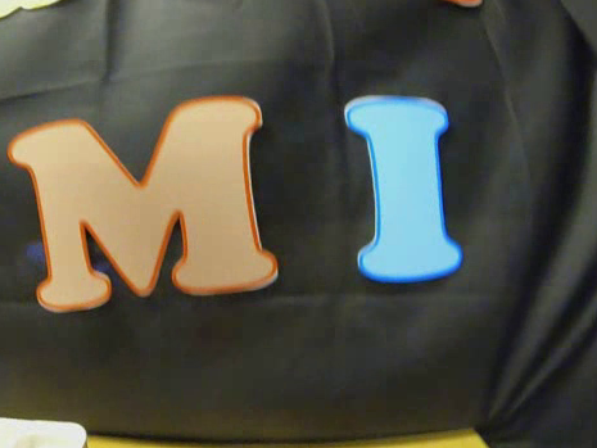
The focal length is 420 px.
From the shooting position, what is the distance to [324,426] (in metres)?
0.634

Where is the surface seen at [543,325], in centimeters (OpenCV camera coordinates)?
(46.8, 17.4, 64.4)

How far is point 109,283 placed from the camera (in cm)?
56.1

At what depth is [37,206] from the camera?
0.520m

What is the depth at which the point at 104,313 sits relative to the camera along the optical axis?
565 millimetres

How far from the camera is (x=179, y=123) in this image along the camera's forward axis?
54.5 cm

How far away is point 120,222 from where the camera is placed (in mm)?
540

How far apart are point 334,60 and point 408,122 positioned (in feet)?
0.493

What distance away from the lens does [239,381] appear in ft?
1.972

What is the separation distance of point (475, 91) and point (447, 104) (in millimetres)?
76

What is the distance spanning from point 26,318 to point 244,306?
0.373 meters

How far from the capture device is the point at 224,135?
552 millimetres

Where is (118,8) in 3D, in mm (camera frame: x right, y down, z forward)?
(-253, -423, 542)

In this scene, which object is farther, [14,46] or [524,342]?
[524,342]

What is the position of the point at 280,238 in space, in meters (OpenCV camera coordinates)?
(-0.025, 0.022, 0.581)

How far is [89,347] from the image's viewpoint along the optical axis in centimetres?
56.9

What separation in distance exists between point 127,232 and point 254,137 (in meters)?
0.236

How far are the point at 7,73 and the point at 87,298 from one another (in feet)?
1.518

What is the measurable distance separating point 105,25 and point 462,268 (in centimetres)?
71.1

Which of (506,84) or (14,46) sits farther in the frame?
(506,84)
